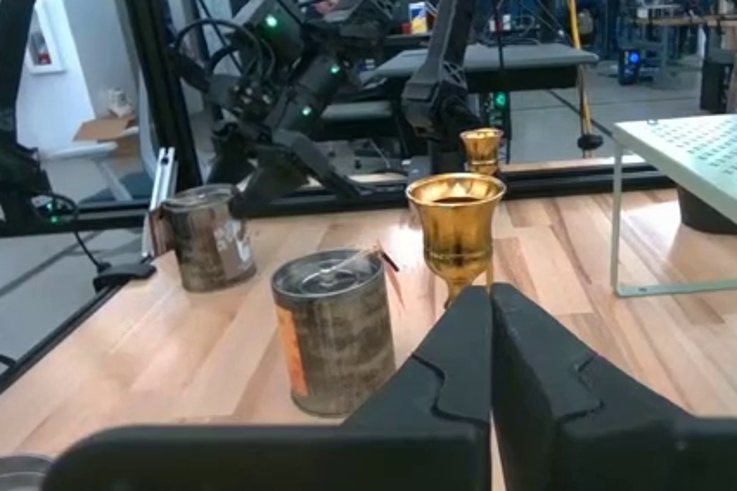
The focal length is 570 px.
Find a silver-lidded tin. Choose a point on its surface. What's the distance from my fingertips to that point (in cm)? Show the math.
Where the fingertips would meet: at (491, 309), depth ≈ 10.9 cm
Silver-lidded tin: at (329, 284), depth ≈ 35.1 cm
Ahead = object depth - fingertip depth = 35.1 - 10.9 = 24.2 cm
Right of the fingertips ≈ -7.7 cm
Down from the fingertips ≈ 2.6 cm
Total distance = √(ahead² + right² + down²) = √(24.2² + (-7.7)² + 2.6²) = 25.5 cm
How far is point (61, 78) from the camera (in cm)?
465.4
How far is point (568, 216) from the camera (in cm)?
68.7
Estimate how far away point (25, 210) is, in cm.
76.4
